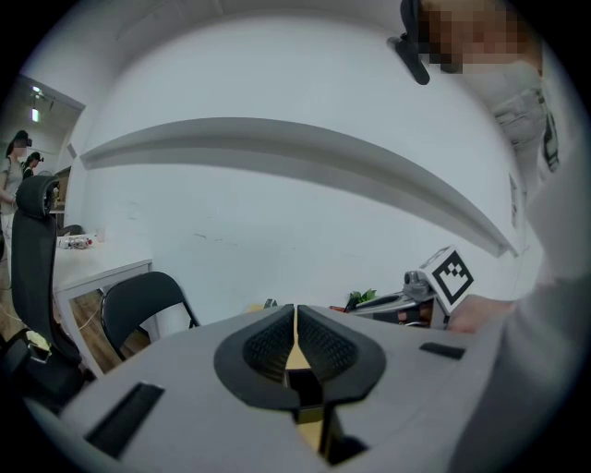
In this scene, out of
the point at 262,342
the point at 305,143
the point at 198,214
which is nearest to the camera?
the point at 262,342

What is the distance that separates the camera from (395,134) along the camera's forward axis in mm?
427

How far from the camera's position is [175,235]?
61.0 centimetres

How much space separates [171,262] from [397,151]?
1.218m

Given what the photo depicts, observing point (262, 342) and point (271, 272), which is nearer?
point (262, 342)

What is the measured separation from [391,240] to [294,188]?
0.540m

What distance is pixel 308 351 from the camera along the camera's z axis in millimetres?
82

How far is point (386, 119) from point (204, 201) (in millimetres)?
908

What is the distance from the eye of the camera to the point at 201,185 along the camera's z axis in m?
0.594

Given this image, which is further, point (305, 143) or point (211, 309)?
point (211, 309)

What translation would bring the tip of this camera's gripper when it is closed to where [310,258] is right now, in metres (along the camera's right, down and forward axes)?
(0.057, 0.047, 0.509)

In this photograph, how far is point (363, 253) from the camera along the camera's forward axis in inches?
24.39

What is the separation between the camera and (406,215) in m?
0.608

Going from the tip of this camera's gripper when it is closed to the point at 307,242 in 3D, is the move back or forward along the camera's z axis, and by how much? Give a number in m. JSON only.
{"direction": "forward", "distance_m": 0.504}

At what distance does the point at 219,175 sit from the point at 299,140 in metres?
0.407

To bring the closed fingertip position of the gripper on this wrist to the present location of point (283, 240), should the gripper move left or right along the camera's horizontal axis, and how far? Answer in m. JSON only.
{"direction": "left", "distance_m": 0.063}

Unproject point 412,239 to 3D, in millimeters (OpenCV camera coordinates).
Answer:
(618, 20, 617)

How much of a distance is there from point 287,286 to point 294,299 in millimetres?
75

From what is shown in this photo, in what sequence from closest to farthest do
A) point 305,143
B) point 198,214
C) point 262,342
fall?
1. point 262,342
2. point 305,143
3. point 198,214

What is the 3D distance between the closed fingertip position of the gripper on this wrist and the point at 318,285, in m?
0.556

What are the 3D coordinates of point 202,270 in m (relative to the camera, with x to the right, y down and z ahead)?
(-0.477, 0.175, 0.623)

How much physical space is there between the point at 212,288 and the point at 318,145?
0.852 m

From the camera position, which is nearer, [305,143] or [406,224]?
[305,143]

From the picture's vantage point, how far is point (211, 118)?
1.379 feet

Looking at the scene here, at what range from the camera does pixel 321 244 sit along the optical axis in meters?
0.615

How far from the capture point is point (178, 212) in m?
0.602

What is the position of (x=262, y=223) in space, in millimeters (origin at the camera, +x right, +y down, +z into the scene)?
(-150, -58, 608)
